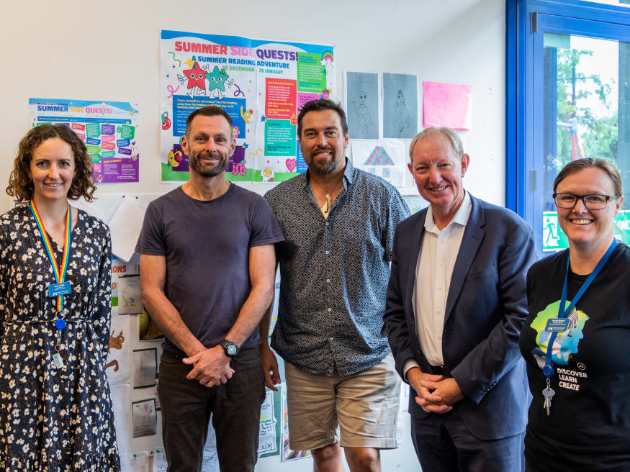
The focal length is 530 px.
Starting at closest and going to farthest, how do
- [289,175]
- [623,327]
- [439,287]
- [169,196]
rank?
[623,327], [439,287], [169,196], [289,175]

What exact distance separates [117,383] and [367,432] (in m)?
1.16

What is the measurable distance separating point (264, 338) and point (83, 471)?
0.84 m

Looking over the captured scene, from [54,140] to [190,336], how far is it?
0.91 meters

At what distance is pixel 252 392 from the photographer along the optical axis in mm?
2201

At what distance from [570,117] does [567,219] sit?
1.81m

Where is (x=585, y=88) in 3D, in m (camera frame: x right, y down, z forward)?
(1.56, -0.85, 2.99)

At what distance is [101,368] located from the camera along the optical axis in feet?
6.95

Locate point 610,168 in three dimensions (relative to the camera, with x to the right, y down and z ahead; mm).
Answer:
(825, -190, 1443)

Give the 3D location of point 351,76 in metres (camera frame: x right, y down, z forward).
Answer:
(0.19, -0.82, 2.73)

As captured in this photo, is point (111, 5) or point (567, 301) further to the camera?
point (111, 5)

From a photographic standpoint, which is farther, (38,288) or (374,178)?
(374,178)

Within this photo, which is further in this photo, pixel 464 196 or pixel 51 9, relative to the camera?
pixel 51 9

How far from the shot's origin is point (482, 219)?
1.81m

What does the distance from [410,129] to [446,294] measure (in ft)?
4.22

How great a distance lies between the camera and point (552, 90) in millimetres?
2951

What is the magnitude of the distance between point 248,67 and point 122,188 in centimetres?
82

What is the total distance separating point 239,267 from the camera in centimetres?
217

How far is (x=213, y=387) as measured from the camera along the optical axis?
2150 mm

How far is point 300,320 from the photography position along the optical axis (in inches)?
88.0

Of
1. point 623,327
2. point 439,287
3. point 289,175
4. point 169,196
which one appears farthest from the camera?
point 289,175

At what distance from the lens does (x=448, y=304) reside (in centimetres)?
176

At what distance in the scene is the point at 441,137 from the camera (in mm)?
1845
